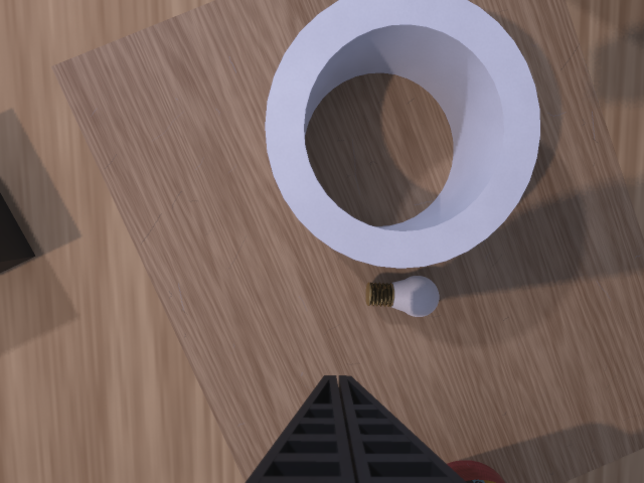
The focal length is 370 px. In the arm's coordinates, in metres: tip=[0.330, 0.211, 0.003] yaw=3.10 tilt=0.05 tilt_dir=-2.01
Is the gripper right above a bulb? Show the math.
Bulb: at (405, 295)
Spot straight below the gripper: (324, 326)
Error right in the image ≈ 0.037 m
Error up in the image ≈ 0.021 m
Image right, in the arm's axes = (cos(yaw), sin(yaw)) = (cos(3.10), sin(3.10)) = (-0.999, 0.042)
Image up, in the arm's axes = (-sin(yaw), cos(yaw)) = (-0.042, -0.999)
Move = error right · image right + error up · image up = 0.037 · (-0.999, 0.042) + 0.021 · (-0.042, -0.999) = (-0.038, -0.019) m
New position = tip + move = (0.330, 0.211) + (-0.038, -0.019) = (0.292, 0.192) m
Distance to move = √((-0.038)² + (-0.019)²) = 0.042 m
Lined up (within 0.02 m)? 0.042 ≥ 0.02, so no
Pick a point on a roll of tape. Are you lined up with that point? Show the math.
Roll of tape: at (463, 89)
Spot straight below the gripper: (324, 326)
Error right in the image ≈ 0.055 m
Error up in the image ≈ 0.113 m
Image right, in the arm's axes = (cos(yaw), sin(yaw)) = (cos(3.10), sin(3.10)) = (-0.999, 0.042)
Image up, in the arm's axes = (-sin(yaw), cos(yaw)) = (-0.042, -0.999)
Move = error right · image right + error up · image up = 0.055 · (-0.999, 0.042) + 0.113 · (-0.042, -0.999) = (-0.060, -0.111) m
New position = tip + move = (0.330, 0.211) + (-0.060, -0.111) = (0.270, 0.100) m
Distance to move = √((-0.060)² + (-0.111)²) = 0.126 m
Lined up (within 0.02 m)? 0.126 ≥ 0.02, so no
